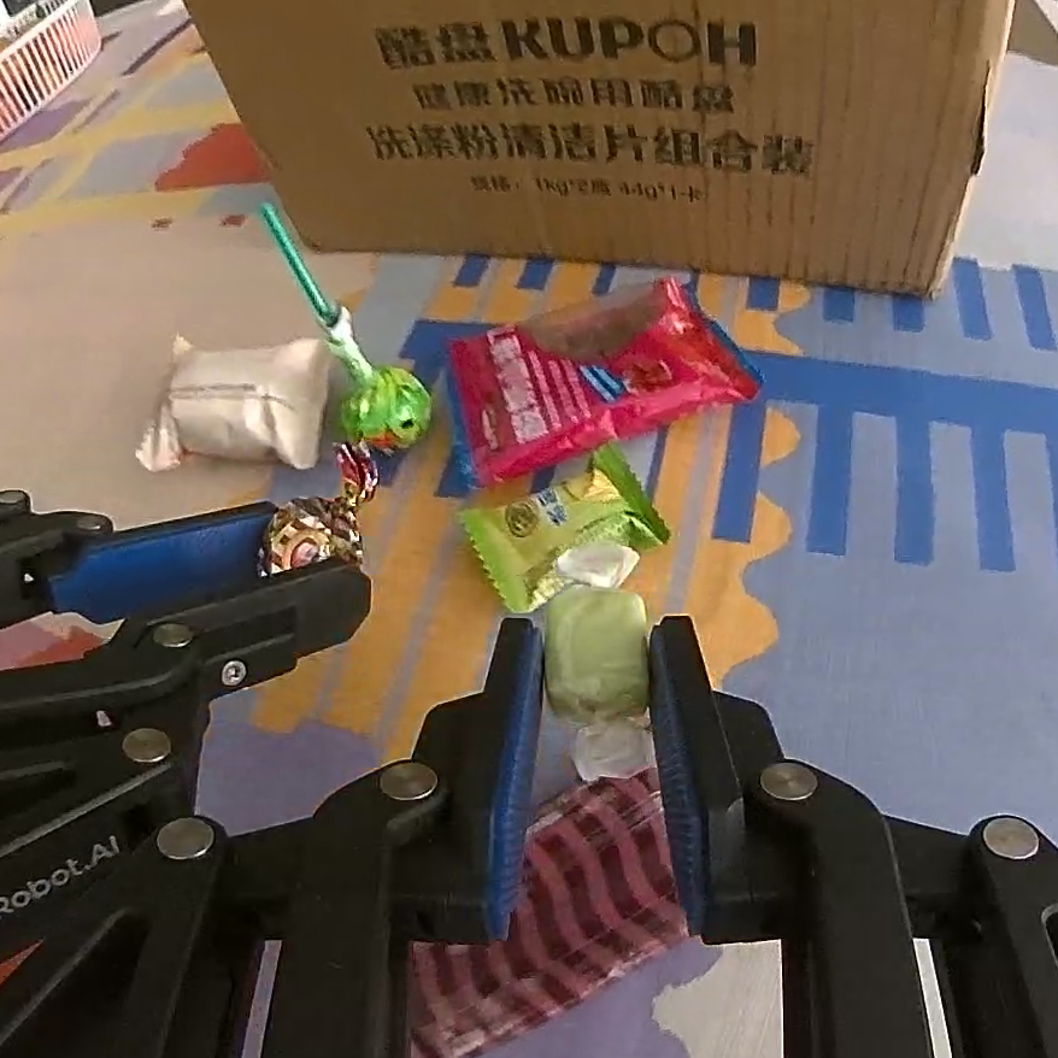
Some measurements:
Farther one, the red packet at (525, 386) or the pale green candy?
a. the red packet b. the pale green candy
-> a
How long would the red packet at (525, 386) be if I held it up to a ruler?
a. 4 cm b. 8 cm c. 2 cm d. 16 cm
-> b
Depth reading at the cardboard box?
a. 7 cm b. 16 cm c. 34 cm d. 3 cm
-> b
